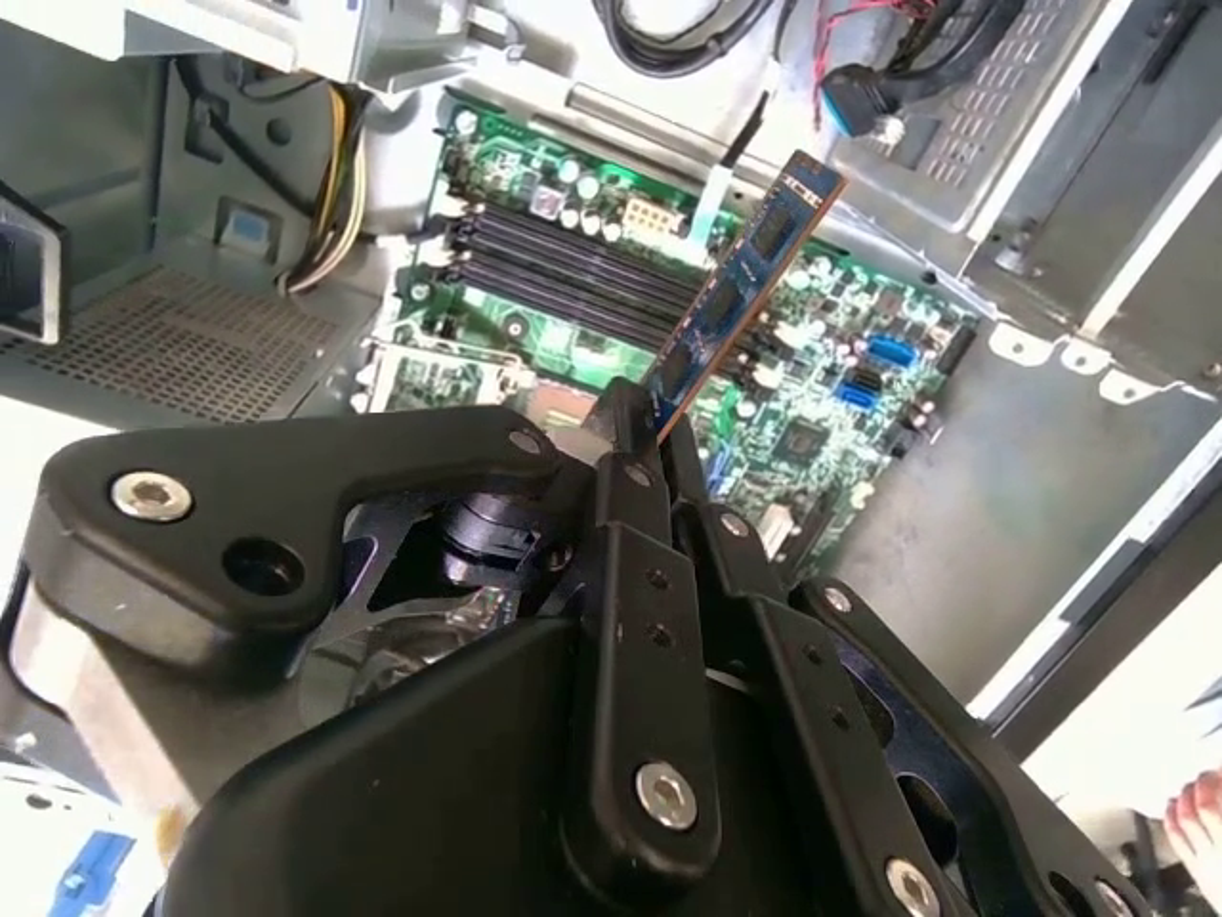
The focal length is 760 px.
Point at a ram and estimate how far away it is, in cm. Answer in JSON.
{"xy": [749, 285], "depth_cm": 13.9}
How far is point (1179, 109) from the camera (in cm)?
27.5
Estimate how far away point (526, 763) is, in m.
0.068
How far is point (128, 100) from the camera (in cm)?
27.0
